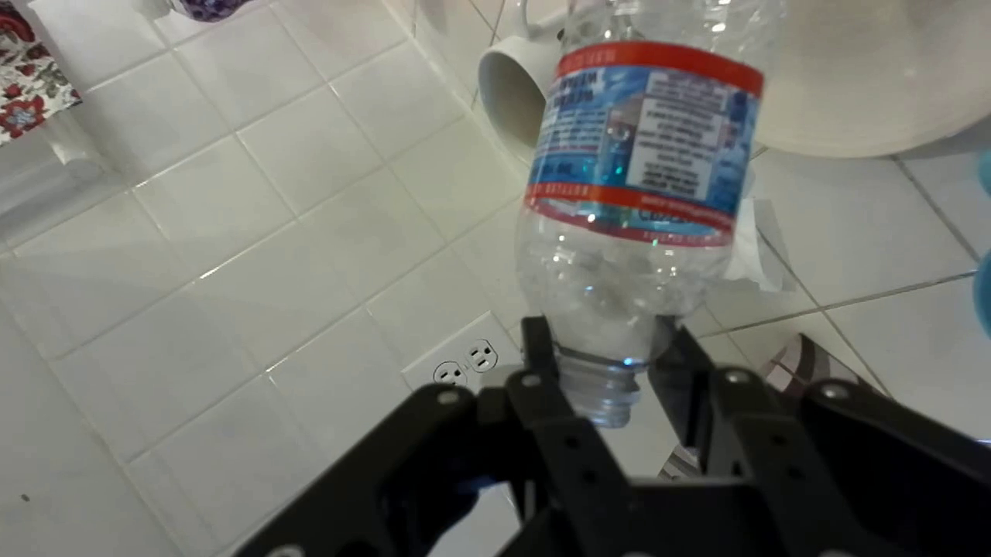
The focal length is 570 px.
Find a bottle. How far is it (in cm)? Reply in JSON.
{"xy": [631, 199], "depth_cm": 13.5}
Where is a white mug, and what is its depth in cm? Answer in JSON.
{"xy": [504, 86], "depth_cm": 37.4}
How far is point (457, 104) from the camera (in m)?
0.639
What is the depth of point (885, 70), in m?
0.246
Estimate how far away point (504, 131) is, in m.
0.386
